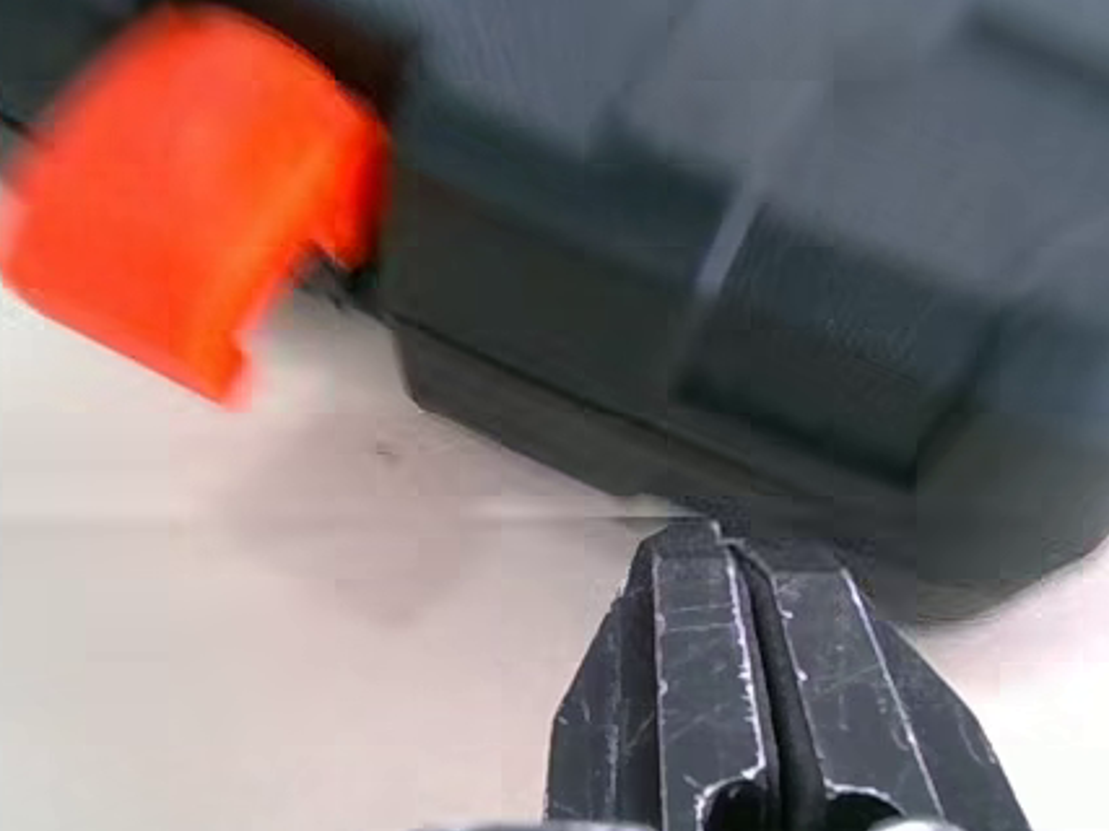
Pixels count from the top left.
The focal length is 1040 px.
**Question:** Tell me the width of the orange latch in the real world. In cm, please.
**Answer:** 3.8

